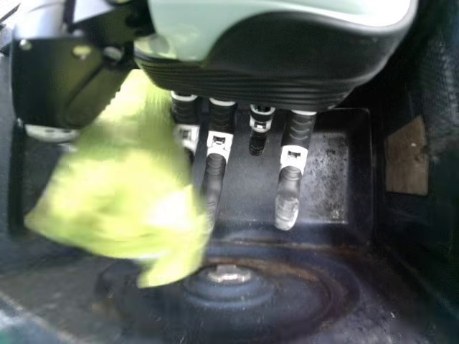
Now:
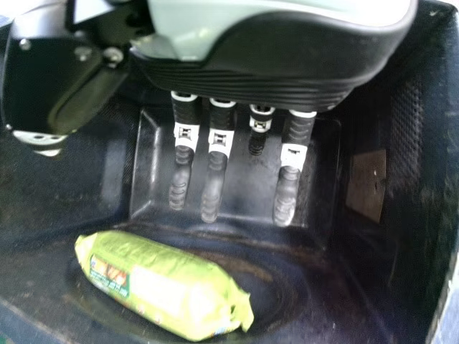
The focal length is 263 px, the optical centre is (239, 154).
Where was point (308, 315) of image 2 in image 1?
[362, 308]
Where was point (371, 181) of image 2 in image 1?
[411, 155]
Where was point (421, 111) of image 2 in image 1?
[450, 60]
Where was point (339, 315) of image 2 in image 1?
[397, 304]
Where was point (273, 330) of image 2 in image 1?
[326, 327]
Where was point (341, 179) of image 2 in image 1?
[377, 167]
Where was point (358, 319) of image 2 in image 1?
[418, 304]
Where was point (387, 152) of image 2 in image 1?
[423, 117]
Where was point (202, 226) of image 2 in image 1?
[239, 234]
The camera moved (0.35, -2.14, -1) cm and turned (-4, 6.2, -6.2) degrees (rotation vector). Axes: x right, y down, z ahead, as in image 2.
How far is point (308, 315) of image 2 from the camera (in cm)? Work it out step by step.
In image 1: (362, 308)
Lens distortion: too large to triangulate
Estimated depth ~ 17.1 cm
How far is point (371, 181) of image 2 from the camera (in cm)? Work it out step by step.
In image 1: (411, 155)
Lens distortion: too large to triangulate
Estimated depth ~ 20.0 cm
